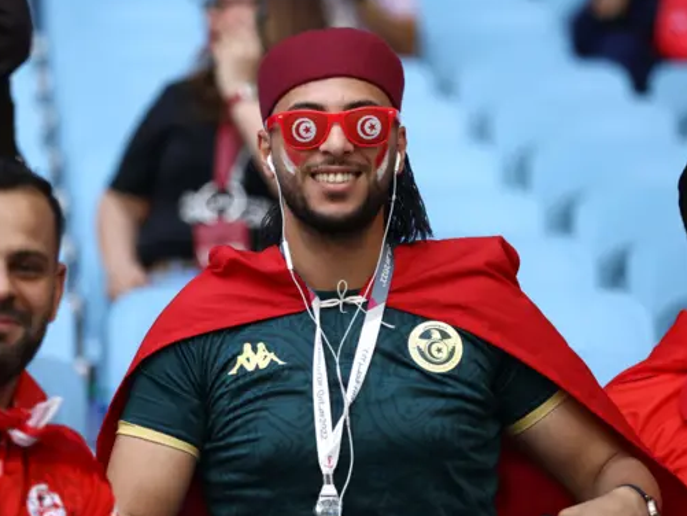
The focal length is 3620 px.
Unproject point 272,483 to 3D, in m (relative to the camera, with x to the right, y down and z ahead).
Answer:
(-0.14, 0.44, 7.11)

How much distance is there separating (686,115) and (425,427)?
8010 millimetres

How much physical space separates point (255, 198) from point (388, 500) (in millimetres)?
4451

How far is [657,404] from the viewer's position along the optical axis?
803cm

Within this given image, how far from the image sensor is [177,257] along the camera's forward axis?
11.6m

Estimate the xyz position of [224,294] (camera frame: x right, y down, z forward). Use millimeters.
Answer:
(-246, 75, 7461)

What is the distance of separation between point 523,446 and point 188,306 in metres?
0.75

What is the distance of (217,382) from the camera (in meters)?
7.29

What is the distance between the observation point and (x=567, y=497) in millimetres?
7552

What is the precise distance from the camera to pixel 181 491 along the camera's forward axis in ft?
23.5

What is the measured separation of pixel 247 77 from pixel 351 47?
427 centimetres

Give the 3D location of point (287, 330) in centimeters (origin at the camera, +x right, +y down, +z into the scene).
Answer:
(-11, 15, 738)

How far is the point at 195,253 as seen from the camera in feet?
37.7

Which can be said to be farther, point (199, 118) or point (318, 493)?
point (199, 118)

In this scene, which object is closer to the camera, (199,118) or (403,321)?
(403,321)

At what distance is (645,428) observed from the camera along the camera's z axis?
7.97 m

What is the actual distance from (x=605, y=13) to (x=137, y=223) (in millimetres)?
3961

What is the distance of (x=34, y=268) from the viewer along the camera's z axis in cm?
635

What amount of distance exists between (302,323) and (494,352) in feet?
1.30

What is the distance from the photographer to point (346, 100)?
7418 millimetres
